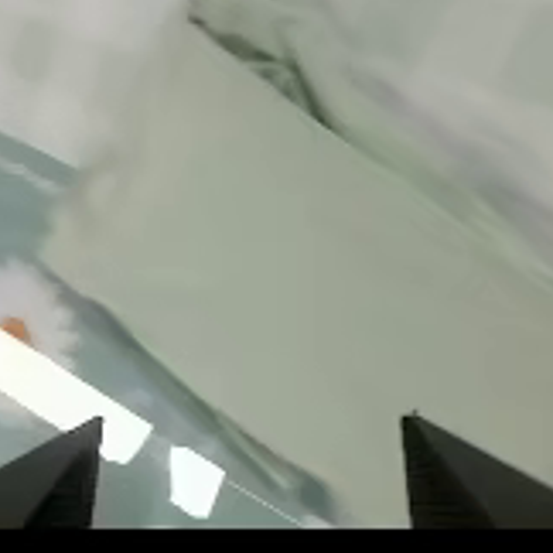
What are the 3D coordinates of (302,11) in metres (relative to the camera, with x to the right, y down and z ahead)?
(0.012, -0.129, 0.384)

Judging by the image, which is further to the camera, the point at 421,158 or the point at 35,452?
the point at 421,158

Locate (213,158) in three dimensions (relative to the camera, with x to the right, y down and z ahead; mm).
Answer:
(-35, -65, 428)

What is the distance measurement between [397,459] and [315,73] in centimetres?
19.6

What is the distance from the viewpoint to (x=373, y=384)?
0.397m

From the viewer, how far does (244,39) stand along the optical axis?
0.405 m

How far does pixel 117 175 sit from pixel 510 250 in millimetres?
234

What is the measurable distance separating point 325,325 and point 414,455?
22.0 cm

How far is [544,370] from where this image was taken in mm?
351

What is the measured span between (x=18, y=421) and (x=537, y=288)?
37.5 centimetres

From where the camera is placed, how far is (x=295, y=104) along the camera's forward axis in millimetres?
395

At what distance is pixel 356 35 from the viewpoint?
1.219ft

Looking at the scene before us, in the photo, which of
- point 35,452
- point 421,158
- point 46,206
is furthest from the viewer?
point 46,206

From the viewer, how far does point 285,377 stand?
1.392ft

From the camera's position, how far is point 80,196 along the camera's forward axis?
48.3 centimetres

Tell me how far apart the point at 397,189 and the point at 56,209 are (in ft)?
0.773

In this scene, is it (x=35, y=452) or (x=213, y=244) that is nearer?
(x=35, y=452)

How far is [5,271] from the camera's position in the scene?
0.534m

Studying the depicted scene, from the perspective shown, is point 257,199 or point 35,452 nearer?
point 35,452

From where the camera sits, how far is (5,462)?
56.7cm

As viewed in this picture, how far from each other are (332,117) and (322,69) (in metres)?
0.023

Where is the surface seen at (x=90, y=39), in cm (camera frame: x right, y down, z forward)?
(-11.1, -14.1, 46.3)

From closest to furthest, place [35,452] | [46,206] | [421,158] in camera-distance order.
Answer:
1. [35,452]
2. [421,158]
3. [46,206]
